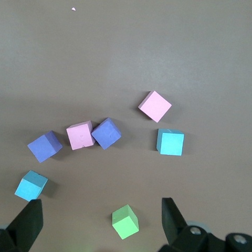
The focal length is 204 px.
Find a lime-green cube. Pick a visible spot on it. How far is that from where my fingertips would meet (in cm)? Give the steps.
Where the fingertips would meet: at (102, 200), depth ~ 16.4 cm
Lime-green cube: at (125, 221), depth ~ 60.0 cm
Forward = object depth - fingertip depth = 60.0 - 16.4 = 43.6 cm
Right of the fingertips ~ 3.9 cm
Down from the fingertips ~ 22.2 cm
Straight-line distance = sqrt(forward**2 + right**2 + down**2) = sqrt(43.6**2 + 3.9**2 + 22.2**2) = 49.1 cm
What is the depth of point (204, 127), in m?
0.596
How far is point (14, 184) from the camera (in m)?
0.648
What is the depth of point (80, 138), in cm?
55.1
